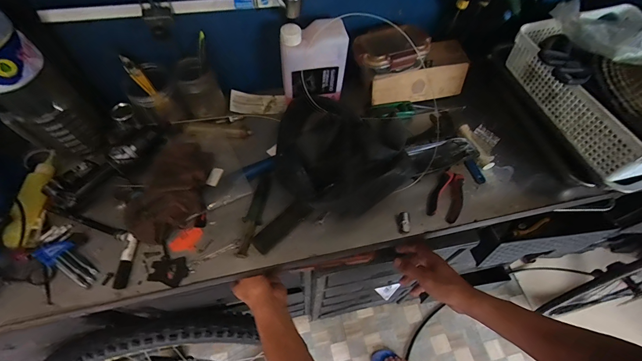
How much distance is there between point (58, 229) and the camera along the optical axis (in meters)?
0.522

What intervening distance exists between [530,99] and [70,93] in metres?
0.882

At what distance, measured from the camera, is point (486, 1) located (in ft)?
1.982

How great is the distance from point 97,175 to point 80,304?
229 millimetres

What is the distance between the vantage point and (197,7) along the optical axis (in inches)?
20.07

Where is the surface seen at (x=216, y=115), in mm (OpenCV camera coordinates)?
(-223, -138, 651)

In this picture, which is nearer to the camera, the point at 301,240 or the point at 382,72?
the point at 301,240

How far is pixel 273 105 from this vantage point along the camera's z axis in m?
0.698

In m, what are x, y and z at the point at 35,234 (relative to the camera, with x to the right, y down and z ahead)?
(-0.486, 0.091, 0.520)

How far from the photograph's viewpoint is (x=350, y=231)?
56.6 centimetres

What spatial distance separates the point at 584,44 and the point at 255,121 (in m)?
0.625

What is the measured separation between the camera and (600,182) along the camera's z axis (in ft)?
1.730

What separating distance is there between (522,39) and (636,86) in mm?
195

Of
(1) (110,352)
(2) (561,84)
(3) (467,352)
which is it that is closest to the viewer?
(2) (561,84)

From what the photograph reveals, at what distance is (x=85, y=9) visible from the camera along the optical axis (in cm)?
48.2

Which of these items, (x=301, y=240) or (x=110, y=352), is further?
(x=110, y=352)

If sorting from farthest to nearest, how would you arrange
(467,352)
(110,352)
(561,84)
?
(467,352) > (110,352) > (561,84)

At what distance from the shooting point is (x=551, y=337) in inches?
16.62

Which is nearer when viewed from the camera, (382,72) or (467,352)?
(382,72)

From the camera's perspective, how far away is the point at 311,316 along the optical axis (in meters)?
1.240

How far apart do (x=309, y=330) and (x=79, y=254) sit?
93.2cm

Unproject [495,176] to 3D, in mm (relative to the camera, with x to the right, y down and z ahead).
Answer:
(350, -8, 614)

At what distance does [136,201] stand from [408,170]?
18.43 inches
